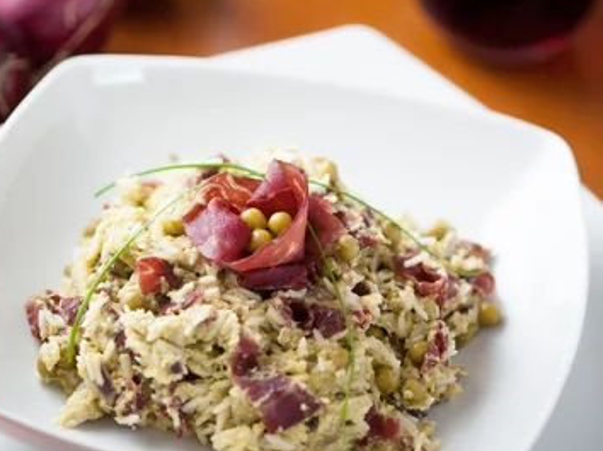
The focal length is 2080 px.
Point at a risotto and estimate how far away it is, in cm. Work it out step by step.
Position in the image: (264, 317)
Edges: (29, 300), (493, 324)
Size in the image = sqrt((493 - 29)**2 + (324 - 300)**2) = 465 px
True size ~ 13.3 cm
Distance from the camera = focal length * true size / size in the image = 2080 * 13.3 / 465 = 59.5 cm
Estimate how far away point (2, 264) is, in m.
0.63
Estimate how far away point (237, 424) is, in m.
0.58
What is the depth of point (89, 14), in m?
0.78
